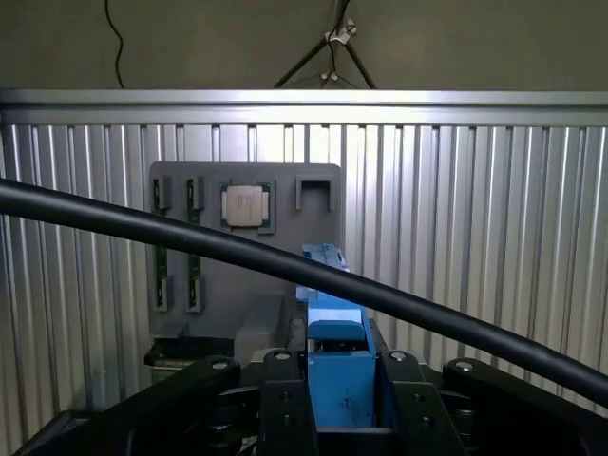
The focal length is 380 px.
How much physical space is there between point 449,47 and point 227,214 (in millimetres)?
1156

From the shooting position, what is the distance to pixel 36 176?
41.2 cm

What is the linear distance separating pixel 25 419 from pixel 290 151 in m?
0.444

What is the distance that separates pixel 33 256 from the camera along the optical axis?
1.385ft

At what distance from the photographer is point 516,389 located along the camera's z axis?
9.2 cm

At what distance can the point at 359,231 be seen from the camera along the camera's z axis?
41.7 cm

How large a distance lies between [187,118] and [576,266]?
18.30 inches

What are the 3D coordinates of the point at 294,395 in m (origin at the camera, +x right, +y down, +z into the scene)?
(-0.002, 0.038, 0.087)

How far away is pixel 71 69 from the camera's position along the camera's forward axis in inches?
47.80

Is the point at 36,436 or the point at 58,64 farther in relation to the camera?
the point at 58,64

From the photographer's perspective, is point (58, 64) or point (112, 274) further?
point (58, 64)

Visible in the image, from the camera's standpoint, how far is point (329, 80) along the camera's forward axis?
1.077 m

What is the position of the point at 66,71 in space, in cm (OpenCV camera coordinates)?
(-78.2, -52.8, 121.5)

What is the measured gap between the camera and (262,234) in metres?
0.401

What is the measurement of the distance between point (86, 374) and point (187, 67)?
1052mm

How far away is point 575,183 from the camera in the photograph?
1.350ft
